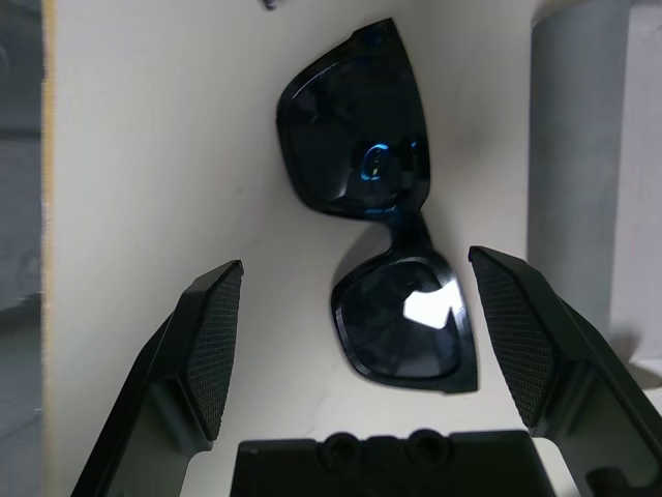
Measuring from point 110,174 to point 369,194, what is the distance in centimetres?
10.3

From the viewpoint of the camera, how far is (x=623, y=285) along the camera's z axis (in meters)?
0.191

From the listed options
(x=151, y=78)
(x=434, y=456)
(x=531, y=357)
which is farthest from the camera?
(x=151, y=78)

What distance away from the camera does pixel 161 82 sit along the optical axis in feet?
0.523

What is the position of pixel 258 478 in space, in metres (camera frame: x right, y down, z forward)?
(-0.010, 0.035, 0.062)

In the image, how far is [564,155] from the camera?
6.17 inches

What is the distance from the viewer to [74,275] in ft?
0.538

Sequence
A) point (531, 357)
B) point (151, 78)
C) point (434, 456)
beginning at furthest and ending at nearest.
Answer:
point (151, 78) → point (531, 357) → point (434, 456)

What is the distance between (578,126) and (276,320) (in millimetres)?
143

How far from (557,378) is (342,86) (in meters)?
0.118

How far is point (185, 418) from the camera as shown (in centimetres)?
8.7

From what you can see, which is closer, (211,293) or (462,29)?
(211,293)

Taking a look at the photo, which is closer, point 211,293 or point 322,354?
point 211,293

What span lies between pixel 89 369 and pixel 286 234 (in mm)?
100

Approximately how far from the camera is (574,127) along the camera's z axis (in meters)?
0.154

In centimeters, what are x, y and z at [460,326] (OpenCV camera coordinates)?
(5.4, 3.1, 16.2)

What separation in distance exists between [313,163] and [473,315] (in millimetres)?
101

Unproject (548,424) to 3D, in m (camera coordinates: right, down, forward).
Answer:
(0.048, 0.037, 0.086)

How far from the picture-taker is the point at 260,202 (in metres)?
0.171

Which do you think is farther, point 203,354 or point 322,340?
point 322,340

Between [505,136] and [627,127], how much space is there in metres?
0.056

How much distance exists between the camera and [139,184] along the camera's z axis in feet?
0.535

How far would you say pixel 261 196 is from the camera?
17.0 cm
